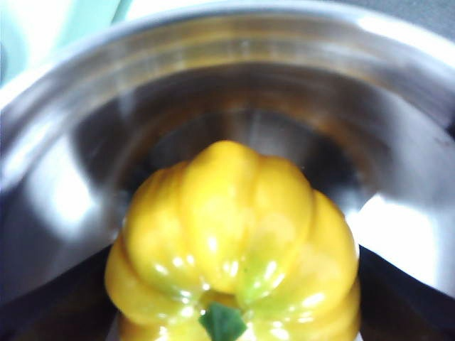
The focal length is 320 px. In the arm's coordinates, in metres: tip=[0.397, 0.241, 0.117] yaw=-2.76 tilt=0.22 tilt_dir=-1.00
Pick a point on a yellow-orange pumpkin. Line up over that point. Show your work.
Yellow-orange pumpkin: at (227, 214)
Spot straight below the gripper: (235, 246)
Offset right in the picture ≈ -0.001 m
Offset up in the picture ≈ 0.027 m
Picture right, in the arm's axes = (cos(yaw), sin(yaw)) = (cos(-2.76), sin(-2.76)) = (-0.928, -0.372)
Picture up, in the arm's axes = (-sin(yaw), cos(yaw)) = (0.372, -0.928)
Move = offset right · picture right + offset up · picture up = -0.001 · (-0.928, -0.372) + 0.027 · (0.372, -0.928) = (0.011, -0.025) m
Goal = tip + move = (0.397, 0.241) + (0.011, -0.025) = (0.408, 0.216) m
Length of the move = √(0.011² + (-0.025)²) = 0.027 m
Already lined up (within 0.02 m)? 0.027 ≥ 0.02, so no
